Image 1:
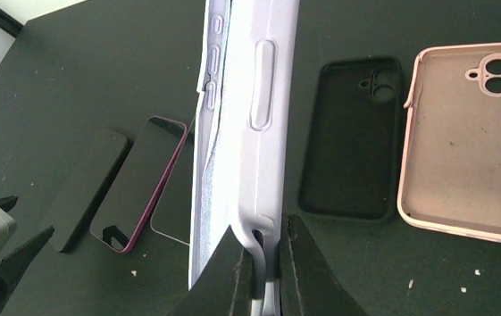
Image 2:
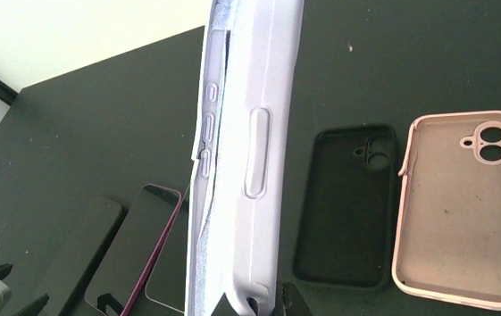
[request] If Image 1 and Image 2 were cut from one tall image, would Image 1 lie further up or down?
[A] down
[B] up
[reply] [A]
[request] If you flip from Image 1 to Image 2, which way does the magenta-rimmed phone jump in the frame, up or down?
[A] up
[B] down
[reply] [B]
